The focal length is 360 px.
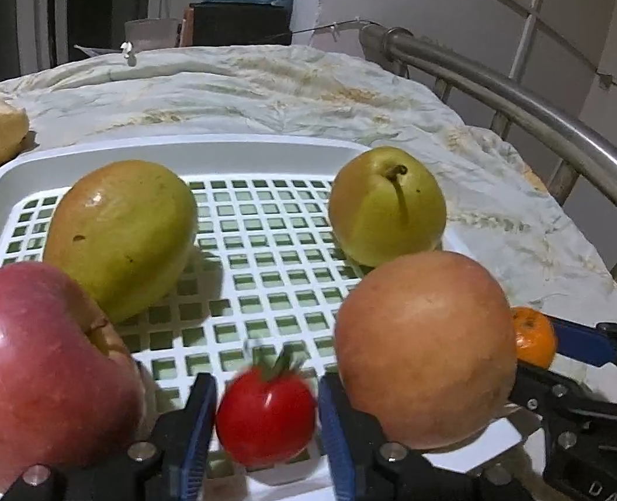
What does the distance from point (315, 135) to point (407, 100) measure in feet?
0.656

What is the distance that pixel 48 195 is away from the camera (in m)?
0.205

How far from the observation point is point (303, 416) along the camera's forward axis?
0.099 metres

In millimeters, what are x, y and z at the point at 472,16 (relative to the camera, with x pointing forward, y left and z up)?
(736, -455, 634)

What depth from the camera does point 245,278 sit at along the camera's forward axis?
0.623 feet

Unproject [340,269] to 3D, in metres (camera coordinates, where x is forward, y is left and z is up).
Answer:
(0.211, -0.019, -0.011)

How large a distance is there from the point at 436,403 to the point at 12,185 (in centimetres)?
28.3

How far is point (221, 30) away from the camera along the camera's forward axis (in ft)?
2.289

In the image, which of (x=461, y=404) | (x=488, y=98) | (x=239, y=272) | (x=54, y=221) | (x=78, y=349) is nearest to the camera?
(x=78, y=349)

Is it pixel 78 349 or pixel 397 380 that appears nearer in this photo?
pixel 78 349

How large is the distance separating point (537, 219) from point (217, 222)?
0.327 metres

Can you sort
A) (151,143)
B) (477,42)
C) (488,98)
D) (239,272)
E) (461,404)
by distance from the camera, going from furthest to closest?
(477,42)
(488,98)
(151,143)
(239,272)
(461,404)

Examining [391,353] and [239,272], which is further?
[239,272]

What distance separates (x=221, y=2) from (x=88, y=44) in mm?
2089

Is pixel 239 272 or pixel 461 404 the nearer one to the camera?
pixel 461 404

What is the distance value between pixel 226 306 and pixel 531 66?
1239mm

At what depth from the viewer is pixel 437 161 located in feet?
1.284

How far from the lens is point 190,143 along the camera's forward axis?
243mm

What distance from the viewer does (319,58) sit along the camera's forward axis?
1.735 feet

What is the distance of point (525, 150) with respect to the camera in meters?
1.145

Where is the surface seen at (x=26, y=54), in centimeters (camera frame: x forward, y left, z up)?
(143.6, 163.5, 128.3)

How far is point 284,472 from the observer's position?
4.69 inches

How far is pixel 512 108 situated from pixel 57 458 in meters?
0.573
